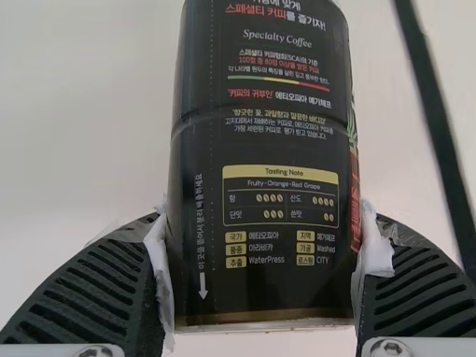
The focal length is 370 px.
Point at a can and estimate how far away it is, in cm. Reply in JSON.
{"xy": [264, 229], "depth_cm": 9.4}
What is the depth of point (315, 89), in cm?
10.4
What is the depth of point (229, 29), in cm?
10.2
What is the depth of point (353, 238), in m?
0.103
